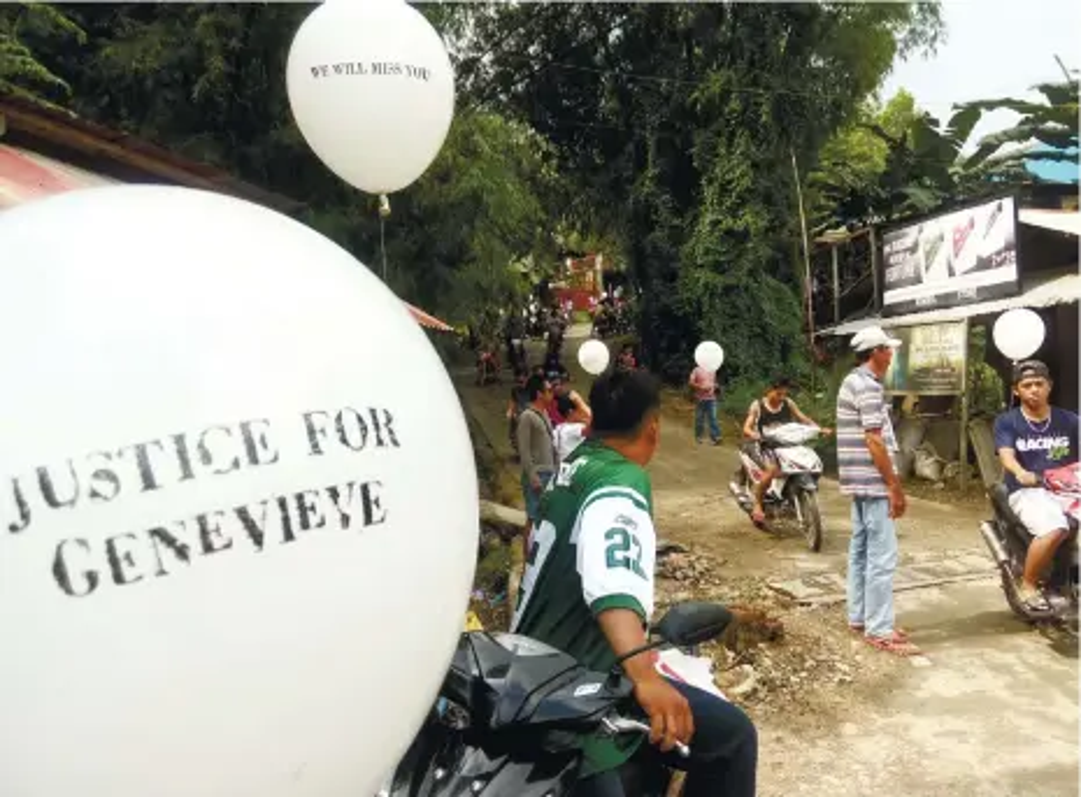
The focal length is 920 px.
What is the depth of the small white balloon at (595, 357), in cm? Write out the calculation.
Opposite edges: (593, 339), (593, 375)
Physical size: about 30.4 cm
Size in the image = 375 - 339 = 36 px
Depth = focal length * physical size / size in the image = 920 * 30.4 / 36 = 776.9 cm
